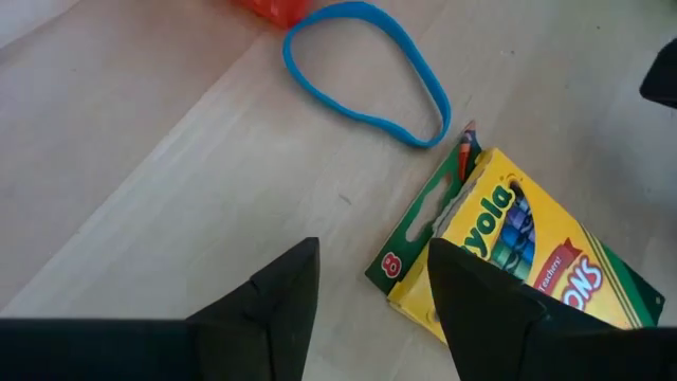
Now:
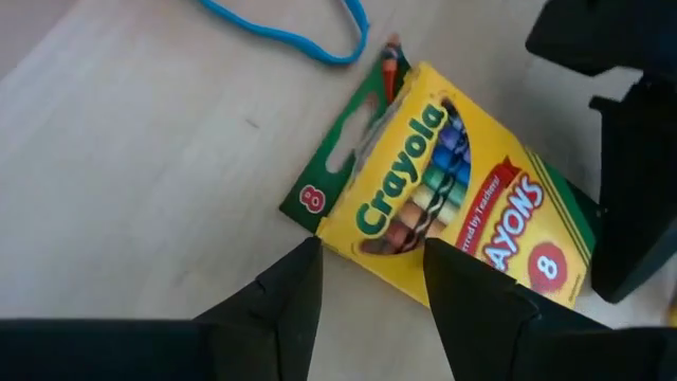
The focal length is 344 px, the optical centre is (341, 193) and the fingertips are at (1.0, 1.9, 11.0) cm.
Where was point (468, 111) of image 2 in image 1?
[533, 194]
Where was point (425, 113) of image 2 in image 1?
[495, 194]
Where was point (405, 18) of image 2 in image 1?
[484, 107]
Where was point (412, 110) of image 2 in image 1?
[483, 190]
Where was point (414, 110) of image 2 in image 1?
[485, 190]
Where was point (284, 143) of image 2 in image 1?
[371, 216]
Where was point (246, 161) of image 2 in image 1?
[339, 231]
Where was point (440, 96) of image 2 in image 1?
[509, 179]
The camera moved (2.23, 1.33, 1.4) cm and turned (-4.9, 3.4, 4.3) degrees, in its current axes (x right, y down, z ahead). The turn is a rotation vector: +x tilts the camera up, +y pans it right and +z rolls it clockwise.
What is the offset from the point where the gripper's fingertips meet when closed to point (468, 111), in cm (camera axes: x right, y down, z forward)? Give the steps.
Same point in image 1: (533, 194)
Lens distortion: small
Without the rotation = (533, 194) rotated by (4.9, -3.4, -4.3) degrees = (506, 152)
Shift in y = 152 - 111 = 41 px
Pixels from centre = 152 - 193 = -41 px
Depth = (focal length · move down - pixels from centre · move ahead) / shift = (344 · 1.33 - (-41) · 1.4) / 41 = (457.52 - (-57.4)) / 41 = 514.92 / 41 = 12.6 cm
Right of the camera = (x - centre x) · depth / focal length = (468 - 341) · 12.6 / 344 = 4.7 cm
Down from the camera = (y - centre y) · depth / focal length = (111 - 193) · 12.6 / 344 = -3.0 cm
From the fingertips = (right, down, depth) - fingertips = (4.7, -3.0, 12.6) - (1.0, 1.9, 11.0) = (3.7, -4.9, 1.6) cm
Between the fingers? no
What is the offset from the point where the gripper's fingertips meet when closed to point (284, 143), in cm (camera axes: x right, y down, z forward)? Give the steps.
Same point in image 1: (371, 216)
Lens distortion: small
Without the rotation = (371, 216) rotated by (4.9, -3.4, -4.3) degrees = (351, 185)
Shift in x = 351 - 284 = 67 px
Pixels from centre = 351 - 341 = 10 px
Depth = (focal length · move right - pixels from centre · move ahead) / shift = (344 · 2.23 - 10 · 1.4) / 67 = (767.12 - 14) / 67 = 753.12 / 67 = 11.2 cm
Right of the camera = (x - centre x) · depth / focal length = (284 - 341) · 11.2 / 344 = -1.9 cm
Down from the camera = (y - centre y) · depth / focal length = (143 - 193) · 11.2 / 344 = -1.6 cm
From the fingertips = (right, down, depth) - fingertips = (-1.9, -1.6, 11.2) - (1.0, 1.9, 11.0) = (-2.9, -3.5, 0.2) cm
Between the fingers? no
